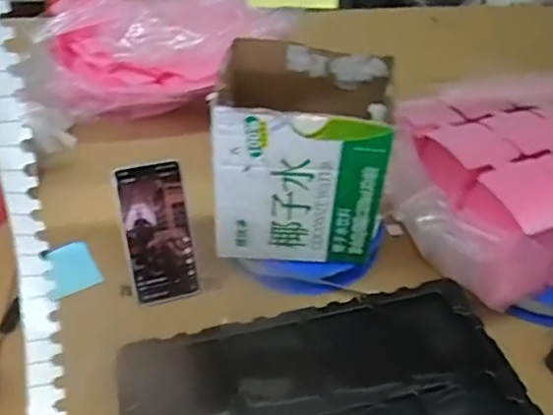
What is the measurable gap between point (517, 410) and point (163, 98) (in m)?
0.66

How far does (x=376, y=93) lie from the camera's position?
68.5cm

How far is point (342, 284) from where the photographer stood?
719mm

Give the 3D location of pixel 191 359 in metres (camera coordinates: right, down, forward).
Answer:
(-0.082, 0.147, 0.566)

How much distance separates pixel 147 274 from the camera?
0.68 metres

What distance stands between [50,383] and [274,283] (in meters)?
0.29

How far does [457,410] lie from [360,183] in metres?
0.24

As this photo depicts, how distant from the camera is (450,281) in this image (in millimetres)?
674

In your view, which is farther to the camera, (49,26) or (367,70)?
(49,26)

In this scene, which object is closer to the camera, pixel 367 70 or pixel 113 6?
pixel 367 70

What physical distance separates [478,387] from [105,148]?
585 mm

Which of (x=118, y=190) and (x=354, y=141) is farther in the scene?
(x=118, y=190)

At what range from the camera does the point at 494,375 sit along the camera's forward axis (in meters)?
0.58

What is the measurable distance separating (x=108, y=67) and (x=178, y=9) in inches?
9.59

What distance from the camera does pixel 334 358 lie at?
58.6 cm

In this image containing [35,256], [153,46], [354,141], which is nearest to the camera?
[35,256]

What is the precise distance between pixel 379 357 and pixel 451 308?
0.11 metres

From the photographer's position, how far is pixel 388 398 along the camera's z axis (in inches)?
21.63

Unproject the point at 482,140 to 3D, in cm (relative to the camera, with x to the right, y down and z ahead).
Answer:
(25.9, -8.5, 73.6)

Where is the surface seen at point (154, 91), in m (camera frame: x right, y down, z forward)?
(-0.187, -0.178, 0.902)

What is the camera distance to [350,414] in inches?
20.81

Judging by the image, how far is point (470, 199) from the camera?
66.8 cm

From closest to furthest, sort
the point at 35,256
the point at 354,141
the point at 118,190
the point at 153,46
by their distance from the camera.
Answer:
the point at 35,256, the point at 354,141, the point at 118,190, the point at 153,46
